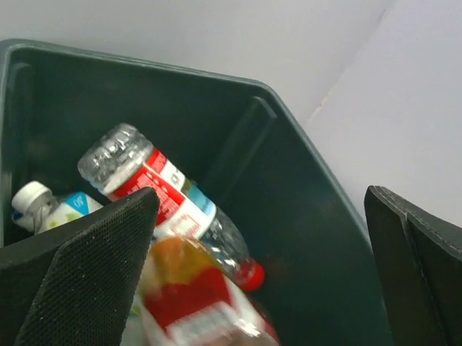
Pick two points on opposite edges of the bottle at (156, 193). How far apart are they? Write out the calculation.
True span ≈ 22.7 cm
Endpoints: (97, 142), (260, 284)
Span in pixels = √((260 − 97)² + (284 − 142)²) = 216 px
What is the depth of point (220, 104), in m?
0.417
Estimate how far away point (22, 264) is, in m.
0.071
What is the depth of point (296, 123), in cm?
39.8
